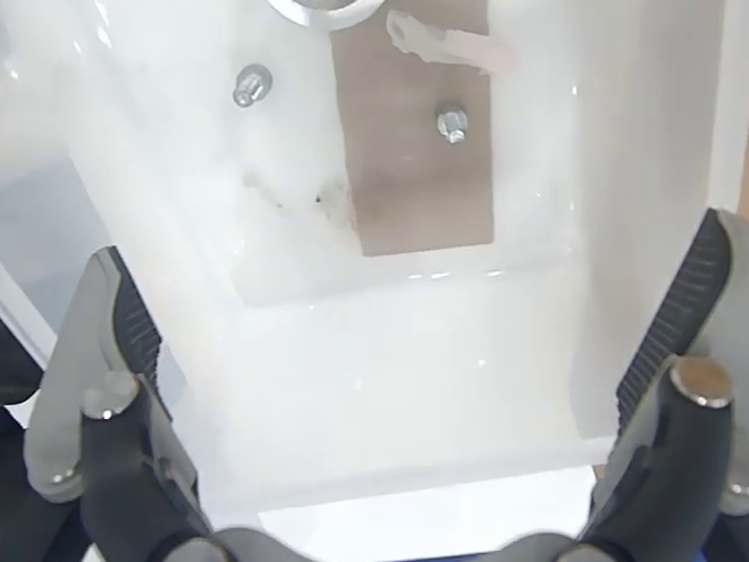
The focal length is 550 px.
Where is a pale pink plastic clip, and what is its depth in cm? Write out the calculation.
Location: (451, 43)
Edges: (386, 29), (510, 62)
Size in pixels = sqrt((510 - 386)^2 + (62 - 29)^2) = 128 px
True size: about 4.9 cm
Distance = focal length * true size / size in pixels = 550 * 4.9 / 128 = 21.1 cm
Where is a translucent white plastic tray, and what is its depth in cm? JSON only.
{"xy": [151, 18], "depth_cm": 19.4}
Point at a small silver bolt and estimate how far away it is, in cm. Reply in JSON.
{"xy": [252, 84], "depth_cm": 20.8}
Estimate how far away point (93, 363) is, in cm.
9.0
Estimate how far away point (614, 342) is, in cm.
24.7
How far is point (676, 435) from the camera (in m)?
0.073
